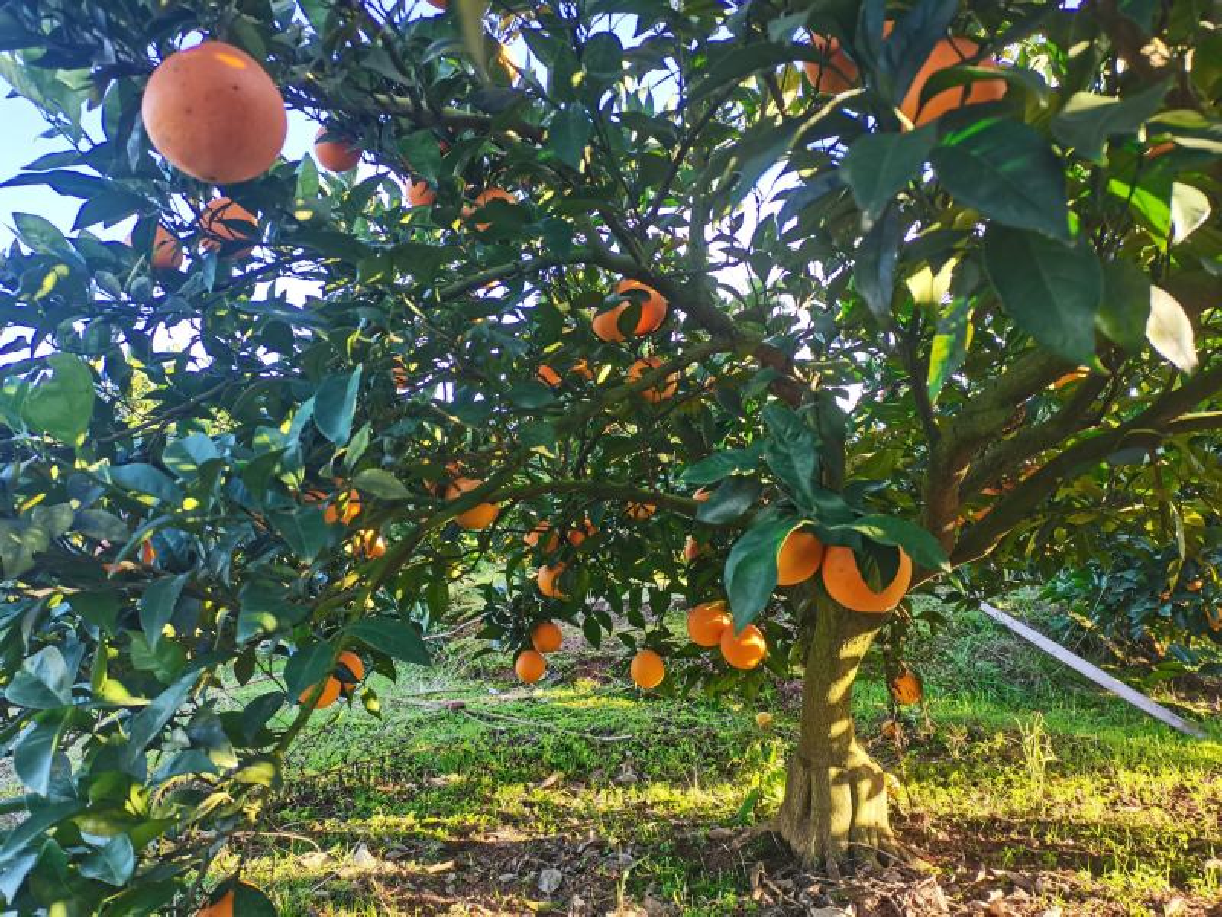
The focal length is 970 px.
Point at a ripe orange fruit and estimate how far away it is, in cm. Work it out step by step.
Position in the image: (214, 113)
Opposite edges: (158, 68), (274, 161)
Size in pixels = sqrt((274 - 158)^2 + (161 - 68)^2) = 149 px
Physical size ≈ 7.7 cm
Distance = focal length * physical size / size in pixels = 970 * 7.7 / 149 = 50.1 cm
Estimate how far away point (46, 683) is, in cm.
50.7
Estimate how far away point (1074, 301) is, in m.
0.34
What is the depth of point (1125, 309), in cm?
37.5
